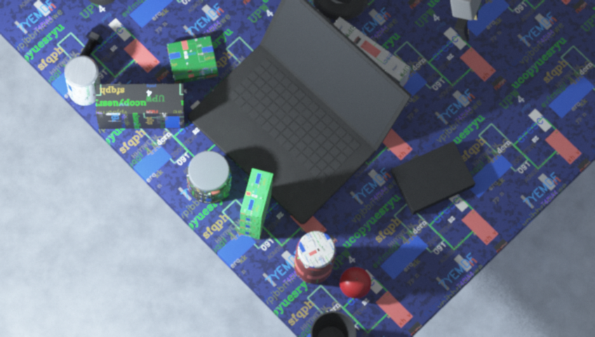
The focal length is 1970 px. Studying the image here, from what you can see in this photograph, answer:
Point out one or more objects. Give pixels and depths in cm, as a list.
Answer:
- bolt (91, 43): 399.2 cm
- box (433, 177): 393.9 cm

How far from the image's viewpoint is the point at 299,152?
3.96 metres

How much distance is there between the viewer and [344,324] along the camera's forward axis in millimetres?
3836

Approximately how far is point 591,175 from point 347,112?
47.22 inches

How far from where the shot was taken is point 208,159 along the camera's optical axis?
3.86m

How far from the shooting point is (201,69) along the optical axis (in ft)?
13.07

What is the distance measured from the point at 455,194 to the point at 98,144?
1.28 metres

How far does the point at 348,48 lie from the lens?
3.85 metres

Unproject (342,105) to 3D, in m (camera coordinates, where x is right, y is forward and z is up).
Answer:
(0.089, 3.957, 0.126)

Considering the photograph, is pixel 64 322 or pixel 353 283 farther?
pixel 64 322

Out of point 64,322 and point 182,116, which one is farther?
point 64,322

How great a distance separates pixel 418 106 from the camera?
4.01 meters

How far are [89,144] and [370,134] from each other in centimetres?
118.9

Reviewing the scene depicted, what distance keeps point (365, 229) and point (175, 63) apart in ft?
1.67

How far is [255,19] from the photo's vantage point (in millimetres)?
4046

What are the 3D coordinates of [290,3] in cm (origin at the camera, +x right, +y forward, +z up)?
(-1.3, 388.1, 32.5)

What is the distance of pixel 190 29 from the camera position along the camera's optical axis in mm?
4035
